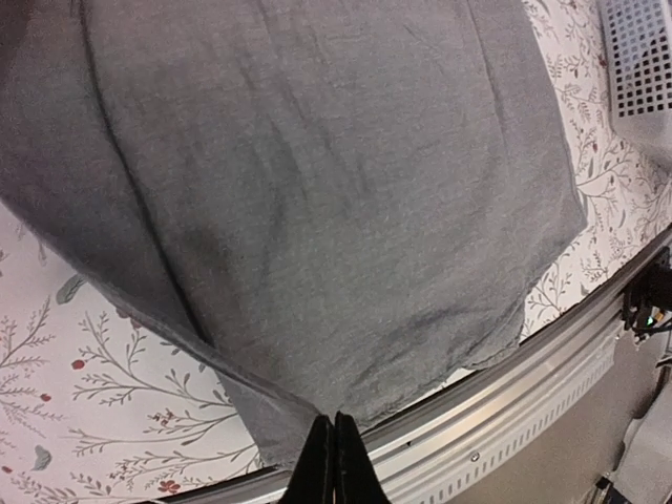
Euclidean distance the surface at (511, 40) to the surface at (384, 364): 0.272m
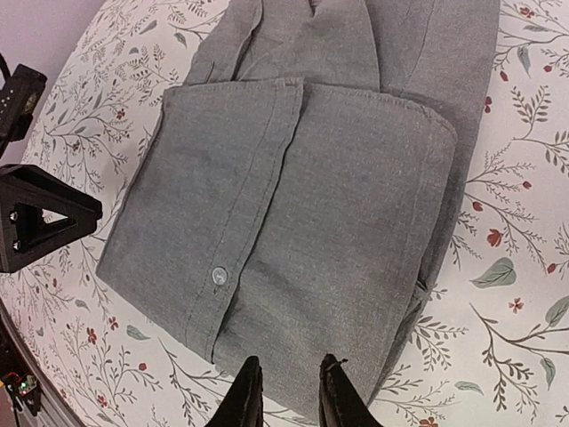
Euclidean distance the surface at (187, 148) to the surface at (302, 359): 0.182m
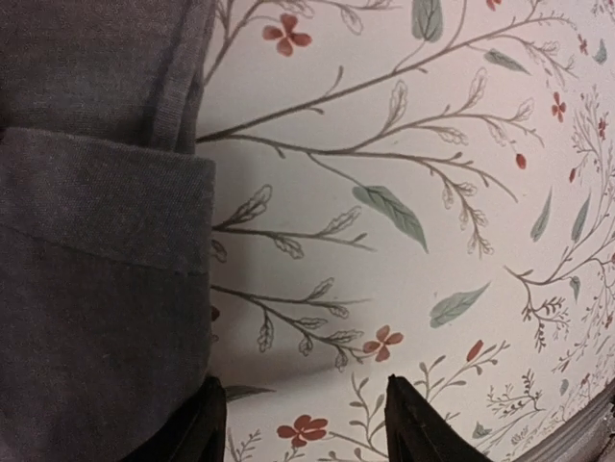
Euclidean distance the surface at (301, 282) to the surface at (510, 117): 0.101m
